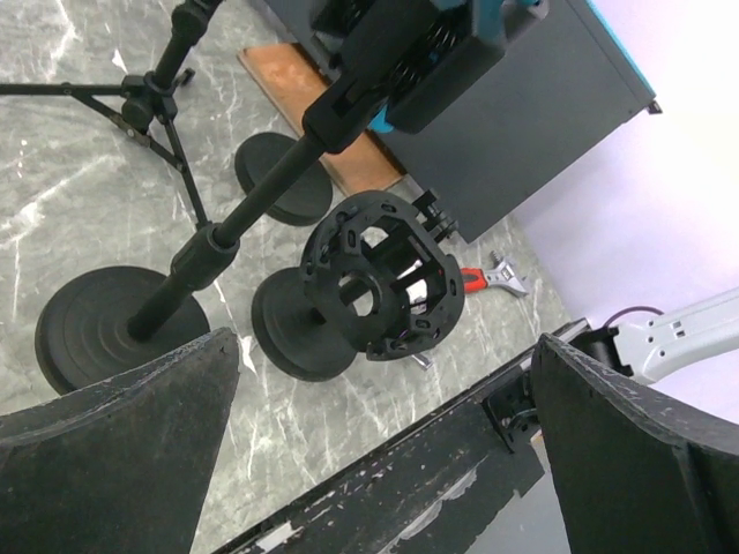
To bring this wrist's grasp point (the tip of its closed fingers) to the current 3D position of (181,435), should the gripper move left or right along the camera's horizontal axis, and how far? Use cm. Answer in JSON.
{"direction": "left", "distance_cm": 4.7}

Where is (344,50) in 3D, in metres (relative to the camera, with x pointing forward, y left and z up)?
(0.160, 0.008, 0.072)

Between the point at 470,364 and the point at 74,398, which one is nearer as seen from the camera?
the point at 74,398

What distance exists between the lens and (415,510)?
0.446m

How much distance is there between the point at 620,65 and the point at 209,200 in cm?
48.4

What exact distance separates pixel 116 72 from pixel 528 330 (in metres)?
0.591

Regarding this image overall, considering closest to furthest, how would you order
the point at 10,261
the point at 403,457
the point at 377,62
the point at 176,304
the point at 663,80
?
the point at 377,62, the point at 176,304, the point at 10,261, the point at 403,457, the point at 663,80

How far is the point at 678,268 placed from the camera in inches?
29.74

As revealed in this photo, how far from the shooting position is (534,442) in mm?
596

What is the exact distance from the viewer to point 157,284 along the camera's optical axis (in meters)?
0.384

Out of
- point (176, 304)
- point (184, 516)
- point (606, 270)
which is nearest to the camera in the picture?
point (184, 516)

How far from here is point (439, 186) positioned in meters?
0.645

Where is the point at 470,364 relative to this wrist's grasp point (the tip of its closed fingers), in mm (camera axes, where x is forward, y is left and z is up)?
(446, -118, -87)

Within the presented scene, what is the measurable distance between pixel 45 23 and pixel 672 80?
790mm

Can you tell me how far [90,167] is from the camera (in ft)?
1.328

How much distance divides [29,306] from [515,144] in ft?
1.707

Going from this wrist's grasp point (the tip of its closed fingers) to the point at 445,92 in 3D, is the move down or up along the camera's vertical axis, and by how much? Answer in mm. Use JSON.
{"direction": "up", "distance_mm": 76}

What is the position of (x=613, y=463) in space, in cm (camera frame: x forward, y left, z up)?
(8.8, -4.5, -3.4)

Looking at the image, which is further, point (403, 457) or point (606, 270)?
point (606, 270)

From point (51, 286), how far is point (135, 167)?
0.423 feet

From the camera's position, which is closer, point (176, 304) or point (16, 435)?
point (16, 435)

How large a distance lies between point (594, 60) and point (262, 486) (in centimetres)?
56.9

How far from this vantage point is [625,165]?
0.782 metres

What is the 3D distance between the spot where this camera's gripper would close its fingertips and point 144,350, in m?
0.259

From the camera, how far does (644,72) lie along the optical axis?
2.430 ft

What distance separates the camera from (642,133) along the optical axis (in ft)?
2.490

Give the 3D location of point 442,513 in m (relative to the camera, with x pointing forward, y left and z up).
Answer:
(0.459, -0.069, -0.221)
